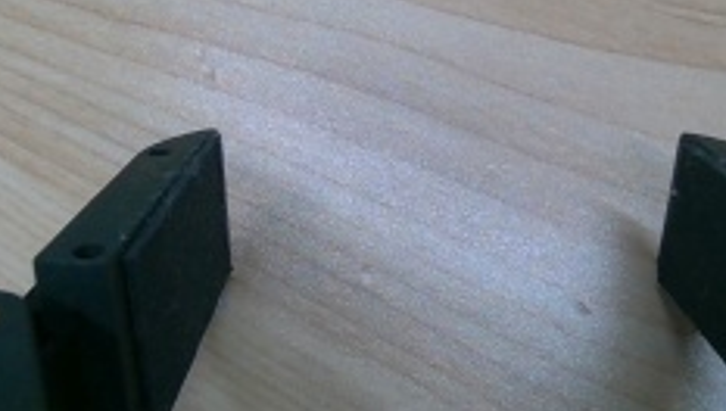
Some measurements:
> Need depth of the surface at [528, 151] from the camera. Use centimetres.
11.3 cm
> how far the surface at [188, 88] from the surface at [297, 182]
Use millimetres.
27 mm
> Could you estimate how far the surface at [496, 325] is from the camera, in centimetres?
10.1 cm
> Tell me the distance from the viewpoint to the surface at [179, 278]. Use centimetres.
7.6 cm
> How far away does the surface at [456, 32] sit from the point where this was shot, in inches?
4.8 in
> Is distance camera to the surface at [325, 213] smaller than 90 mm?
No
